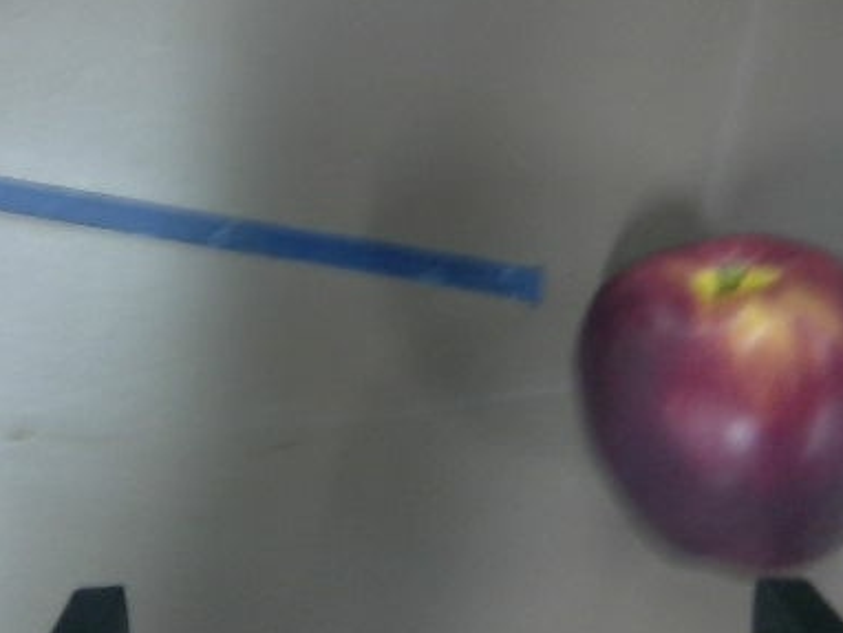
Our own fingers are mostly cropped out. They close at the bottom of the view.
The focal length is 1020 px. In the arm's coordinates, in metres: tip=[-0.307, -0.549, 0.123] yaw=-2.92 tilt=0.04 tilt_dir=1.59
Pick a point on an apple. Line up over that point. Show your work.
Apple: pixel (738, 356)
Spot straight below the gripper: (404, 361)
Offset right in the picture ≈ 0.073 m
Offset up in the picture ≈ 0.018 m
Picture right, in the arm's axes = (cos(yaw), sin(yaw)) = (cos(-2.92), sin(-2.92)) = (-0.976, -0.220)
Picture up, in the arm's axes = (-sin(yaw), cos(yaw)) = (0.220, -0.976)
Move = offset right × picture right + offset up × picture up = 0.073 × (-0.976, -0.220) + 0.018 × (0.220, -0.976) = (-0.067, -0.034) m
Goal = tip + move = (-0.307, -0.549) + (-0.067, -0.034) = (-0.374, -0.583) m
Length of the move = √((-0.067)² + (-0.034)²) = 0.075 m
Lined up to begin with (within 0.02 m)? 0.075 ≥ 0.02, so no
